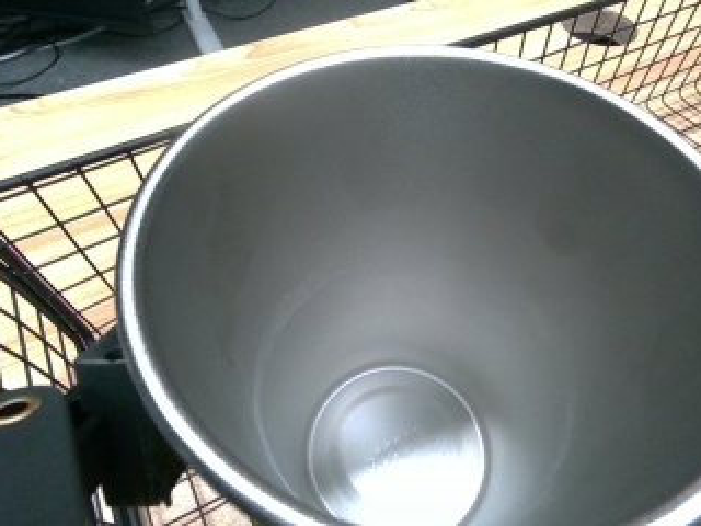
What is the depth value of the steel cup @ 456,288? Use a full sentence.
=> The steel cup @ 456,288 appears at a camera distance of 11.2 cm.
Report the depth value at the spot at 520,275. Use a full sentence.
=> The spot at 520,275 appears at a camera distance of 10.1 cm.
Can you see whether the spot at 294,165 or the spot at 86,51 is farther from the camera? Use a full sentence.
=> Checking the spot at 294,165 against the spot at 86,51, the farther from the camera turns out to be the spot at 86,51.
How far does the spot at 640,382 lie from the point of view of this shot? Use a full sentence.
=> The range from the camera to the spot at 640,382 is 7.1 cm.
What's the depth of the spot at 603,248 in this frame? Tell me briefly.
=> The spot at 603,248 is at a depth of 8.3 cm.
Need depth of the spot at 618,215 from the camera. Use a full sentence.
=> Looking through the camera, the spot at 618,215 is about 7.8 cm away.
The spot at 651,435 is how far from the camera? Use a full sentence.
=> In this image, the depth of the spot at 651,435 is roughly 6.1 cm.
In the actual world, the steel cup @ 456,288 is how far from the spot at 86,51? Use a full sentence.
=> distance from the steel cup @ 456,288 to the spot at 86,51 is roughly 171.0 cm
